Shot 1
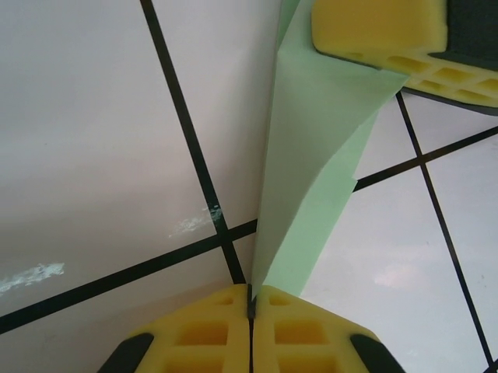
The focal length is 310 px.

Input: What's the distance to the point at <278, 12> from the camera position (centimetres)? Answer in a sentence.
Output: The z-distance from the camera to the point at <278, 12> is 12.0 centimeters.
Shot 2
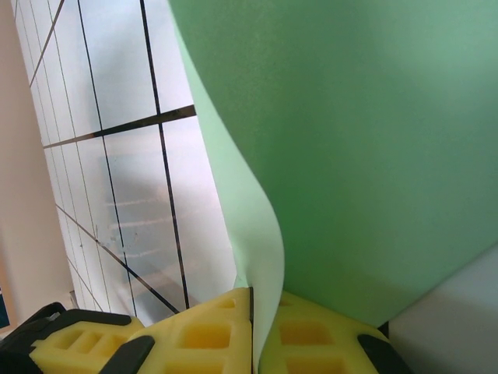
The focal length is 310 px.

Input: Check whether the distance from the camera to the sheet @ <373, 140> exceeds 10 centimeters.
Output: No
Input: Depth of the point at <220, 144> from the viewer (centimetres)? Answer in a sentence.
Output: Along the camera's viewing axis, the point at <220, 144> is 9.5 centimeters out.
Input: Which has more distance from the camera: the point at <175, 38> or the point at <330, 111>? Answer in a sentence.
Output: Of the point at <330, 111> and the point at <175, 38>, the one with the larger depth is the point at <175, 38>.
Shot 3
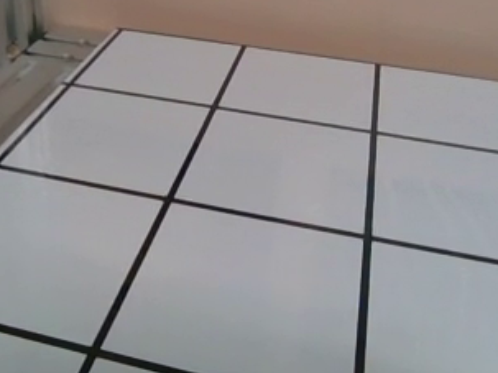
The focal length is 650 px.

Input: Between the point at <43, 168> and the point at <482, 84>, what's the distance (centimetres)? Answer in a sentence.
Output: Taking depth into account, the point at <43, 168> and the point at <482, 84> are 30.5 centimeters apart.
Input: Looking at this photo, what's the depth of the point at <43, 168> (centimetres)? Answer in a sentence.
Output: In this image, the depth of the point at <43, 168> is roughly 35.0 centimeters.
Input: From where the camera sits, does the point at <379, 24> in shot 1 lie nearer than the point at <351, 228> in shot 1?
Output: Yes
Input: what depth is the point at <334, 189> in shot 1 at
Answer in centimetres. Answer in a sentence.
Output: Measured from the camera, the point at <334, 189> in shot 1 is 11.6 centimeters away.
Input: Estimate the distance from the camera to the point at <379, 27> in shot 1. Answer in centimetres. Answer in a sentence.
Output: From where the picture was taken, the point at <379, 27> in shot 1 is about 7.7 centimeters away.
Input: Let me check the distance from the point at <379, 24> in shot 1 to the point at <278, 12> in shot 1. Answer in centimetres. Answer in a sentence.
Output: The point at <278, 12> in shot 1 lies at a distance from the point at <379, 24> in shot 1 of about 5.6 centimeters.
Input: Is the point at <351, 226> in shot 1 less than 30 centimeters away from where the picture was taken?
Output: Yes
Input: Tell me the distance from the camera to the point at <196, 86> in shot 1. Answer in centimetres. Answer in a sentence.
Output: The camera's distance to the point at <196, 86> in shot 1 comes out to 10.2 centimeters.
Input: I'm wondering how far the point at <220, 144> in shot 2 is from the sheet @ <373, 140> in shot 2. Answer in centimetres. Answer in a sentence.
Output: The distance of the sheet @ <373, 140> in shot 2 from the point at <220, 144> in shot 2 is about 5.0 centimeters.
